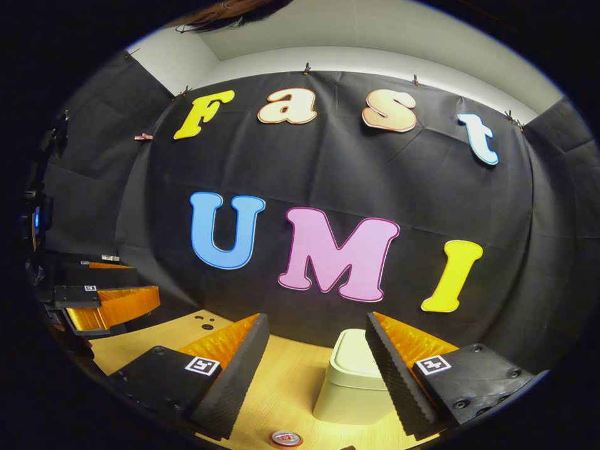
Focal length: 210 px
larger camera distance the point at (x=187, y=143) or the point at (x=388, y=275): The point at (x=187, y=143).
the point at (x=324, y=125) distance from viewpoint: 618 millimeters.
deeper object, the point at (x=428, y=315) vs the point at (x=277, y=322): The point at (x=277, y=322).
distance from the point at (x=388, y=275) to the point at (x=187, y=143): 969 millimeters.
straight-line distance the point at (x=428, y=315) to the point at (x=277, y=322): 573 millimeters.
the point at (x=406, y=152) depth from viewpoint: 561 millimeters.
